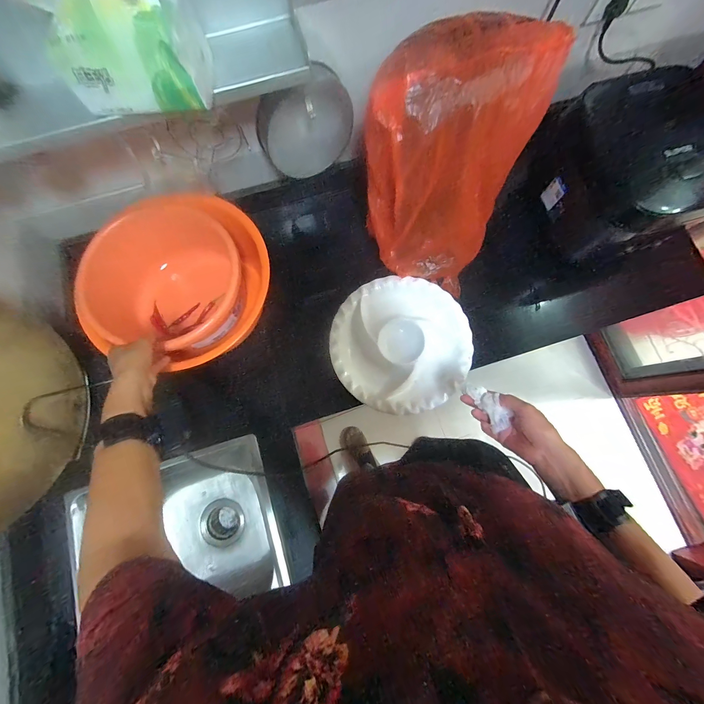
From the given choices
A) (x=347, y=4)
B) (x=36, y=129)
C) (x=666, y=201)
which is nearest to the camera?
(x=36, y=129)

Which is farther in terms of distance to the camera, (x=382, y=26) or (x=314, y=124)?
(x=314, y=124)

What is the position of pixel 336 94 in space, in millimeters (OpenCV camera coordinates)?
(-27, -453, 530)

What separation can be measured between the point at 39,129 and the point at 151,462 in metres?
0.476

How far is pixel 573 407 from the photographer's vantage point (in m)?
1.557

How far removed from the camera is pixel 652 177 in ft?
1.856

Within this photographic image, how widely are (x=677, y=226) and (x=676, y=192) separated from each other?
0.235ft

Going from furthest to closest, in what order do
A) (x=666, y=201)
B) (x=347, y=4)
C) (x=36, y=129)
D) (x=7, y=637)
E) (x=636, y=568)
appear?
(x=666, y=201) → (x=7, y=637) → (x=347, y=4) → (x=36, y=129) → (x=636, y=568)

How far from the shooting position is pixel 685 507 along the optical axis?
1.310 metres

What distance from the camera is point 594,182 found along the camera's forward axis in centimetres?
65.8

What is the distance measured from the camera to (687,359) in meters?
1.125

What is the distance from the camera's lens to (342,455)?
1.355 meters

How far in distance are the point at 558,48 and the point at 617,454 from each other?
168.0 centimetres

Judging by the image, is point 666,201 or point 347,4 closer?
point 347,4

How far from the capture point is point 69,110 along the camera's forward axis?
41.9cm

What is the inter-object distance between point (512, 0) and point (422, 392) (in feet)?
2.213

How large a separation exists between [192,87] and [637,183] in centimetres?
78.5

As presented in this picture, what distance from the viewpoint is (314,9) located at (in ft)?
1.496

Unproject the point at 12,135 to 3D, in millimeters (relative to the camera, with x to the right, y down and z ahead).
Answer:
(-443, -282, 393)

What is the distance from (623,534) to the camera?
355mm

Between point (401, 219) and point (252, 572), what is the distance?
83.8 cm

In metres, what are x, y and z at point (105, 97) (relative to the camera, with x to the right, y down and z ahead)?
(-0.288, -0.298, 0.353)
